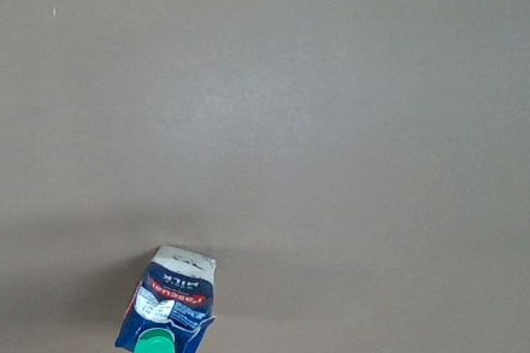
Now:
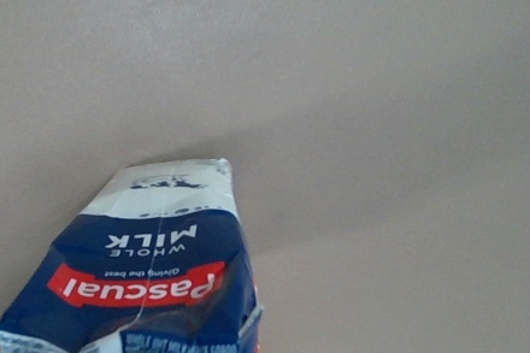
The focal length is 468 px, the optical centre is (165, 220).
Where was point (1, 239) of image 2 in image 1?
[90, 257]
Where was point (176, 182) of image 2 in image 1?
[192, 263]
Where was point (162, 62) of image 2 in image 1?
[200, 204]
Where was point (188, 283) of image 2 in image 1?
[192, 298]
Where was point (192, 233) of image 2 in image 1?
[195, 284]
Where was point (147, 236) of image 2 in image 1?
[178, 279]
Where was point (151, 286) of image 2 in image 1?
[179, 295]
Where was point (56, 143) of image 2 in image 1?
[136, 222]
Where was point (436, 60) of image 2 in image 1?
[328, 249]
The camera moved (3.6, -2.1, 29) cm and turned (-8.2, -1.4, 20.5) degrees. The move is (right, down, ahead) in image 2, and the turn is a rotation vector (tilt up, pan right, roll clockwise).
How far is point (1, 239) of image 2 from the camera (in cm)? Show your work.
Same point in image 1: (90, 257)
Lens distortion: small
Corrected for the turn = (90, 257) rotated by (8.2, 1.4, -20.5) degrees = (108, 213)
Shift in x = 108 - 1 = 107 px
Pixels from centre = 108 - 165 = -57 px
Depth = (focal length × move right - pixels from centre × move ahead) / shift = (468 × 3.6 - (-57) × 29) / 107 = (1684.8 - (-1653)) / 107 = 3337.8 / 107 = 31.2 cm
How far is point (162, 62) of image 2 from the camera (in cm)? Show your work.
Same point in image 1: (200, 204)
Lens distortion: small
Corrected for the turn = (200, 204) rotated by (8.2, 1.4, -20.5) degrees = (192, 124)
Shift in y = 124 - 62 = 62 px
Pixels from centre = 124 - 220 = -96 px
Depth = (focal length × move down - pixels from centre × move ahead) / shift = (468 × (-2.1) - (-96) × 29) / 62 = (-982.8 - (-2784)) / 62 = 1801.2 / 62 = 29.1 cm
